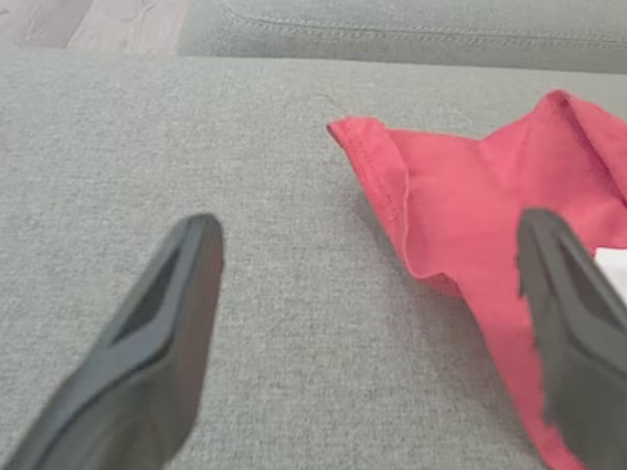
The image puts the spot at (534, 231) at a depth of 10 centimetres.
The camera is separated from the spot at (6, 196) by 32 centimetres.
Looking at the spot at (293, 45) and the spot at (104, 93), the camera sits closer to the spot at (104, 93).
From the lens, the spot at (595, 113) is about 32 centimetres away.
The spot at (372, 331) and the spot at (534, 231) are 17 centimetres apart.
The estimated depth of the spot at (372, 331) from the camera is 26 centimetres.
